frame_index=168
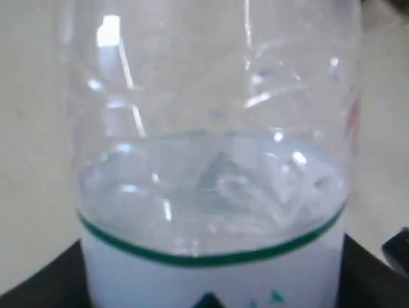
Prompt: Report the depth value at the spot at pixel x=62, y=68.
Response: 9.1 in

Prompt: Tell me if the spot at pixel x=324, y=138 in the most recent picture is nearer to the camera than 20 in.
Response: yes

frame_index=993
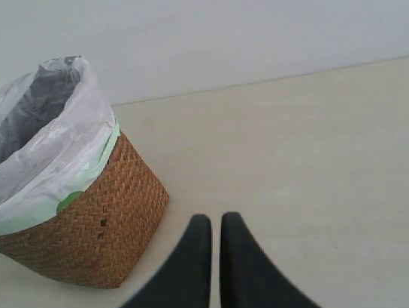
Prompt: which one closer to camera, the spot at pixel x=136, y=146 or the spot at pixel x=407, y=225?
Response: the spot at pixel x=407, y=225

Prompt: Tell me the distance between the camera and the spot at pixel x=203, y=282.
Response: 3.1 in

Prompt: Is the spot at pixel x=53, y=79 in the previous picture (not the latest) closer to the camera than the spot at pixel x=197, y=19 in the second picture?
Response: yes

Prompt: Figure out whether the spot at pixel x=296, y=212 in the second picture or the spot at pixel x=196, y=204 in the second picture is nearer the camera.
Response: the spot at pixel x=296, y=212 in the second picture

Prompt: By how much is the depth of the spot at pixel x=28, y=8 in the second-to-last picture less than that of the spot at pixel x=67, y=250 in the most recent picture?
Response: 9.0 in

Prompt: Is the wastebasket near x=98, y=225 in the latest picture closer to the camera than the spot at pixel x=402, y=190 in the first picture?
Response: no

